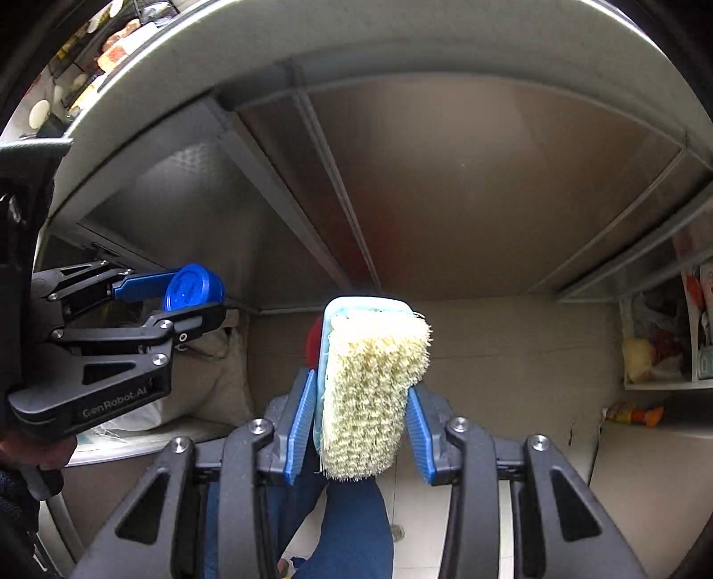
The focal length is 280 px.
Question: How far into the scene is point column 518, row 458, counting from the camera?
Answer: 2.4in

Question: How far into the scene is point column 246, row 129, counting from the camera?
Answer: 5.7in

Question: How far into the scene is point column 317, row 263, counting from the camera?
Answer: 15.9in

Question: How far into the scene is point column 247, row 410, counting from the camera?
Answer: 26.4in

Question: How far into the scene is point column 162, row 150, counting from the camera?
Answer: 5.2in

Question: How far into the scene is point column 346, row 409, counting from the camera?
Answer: 3.9in

